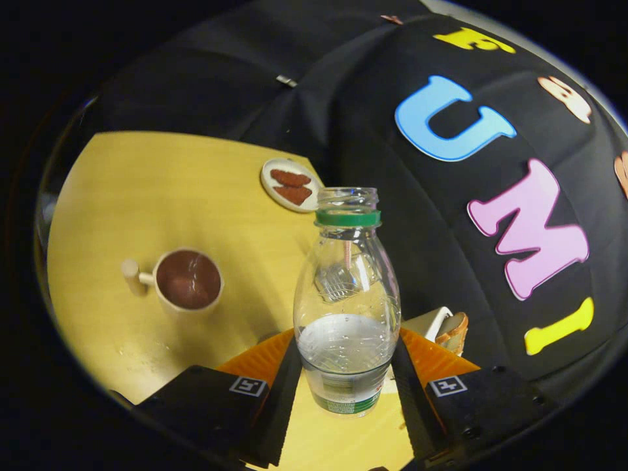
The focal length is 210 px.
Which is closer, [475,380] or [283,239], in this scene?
[475,380]

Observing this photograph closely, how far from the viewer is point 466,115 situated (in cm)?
40.1

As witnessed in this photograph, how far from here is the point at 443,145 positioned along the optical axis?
0.468m

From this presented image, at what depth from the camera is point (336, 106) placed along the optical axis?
2.264 feet

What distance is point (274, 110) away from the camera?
2.673 feet

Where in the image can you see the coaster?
(290, 185)

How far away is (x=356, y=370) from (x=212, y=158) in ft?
2.074

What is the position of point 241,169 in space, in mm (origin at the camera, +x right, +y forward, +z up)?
(-216, 570, 218)

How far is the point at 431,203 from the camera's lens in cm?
51.9

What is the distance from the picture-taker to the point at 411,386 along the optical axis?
6.4 centimetres

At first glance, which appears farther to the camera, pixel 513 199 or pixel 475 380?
pixel 513 199

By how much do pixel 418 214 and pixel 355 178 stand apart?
251mm

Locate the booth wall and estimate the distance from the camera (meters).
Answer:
(481,261), 0.435 meters

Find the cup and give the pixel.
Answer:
[189, 280]

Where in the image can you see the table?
(122, 196)

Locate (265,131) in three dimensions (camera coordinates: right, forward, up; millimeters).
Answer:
(-247, 878, 555)

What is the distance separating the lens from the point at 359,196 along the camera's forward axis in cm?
9.0

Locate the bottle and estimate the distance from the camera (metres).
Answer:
[347,307], 0.093 metres

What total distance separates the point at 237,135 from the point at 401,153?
2.540 feet

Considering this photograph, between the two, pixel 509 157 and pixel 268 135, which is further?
pixel 268 135

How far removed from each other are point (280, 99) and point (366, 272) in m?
1.016

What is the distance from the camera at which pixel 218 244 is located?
37.8cm
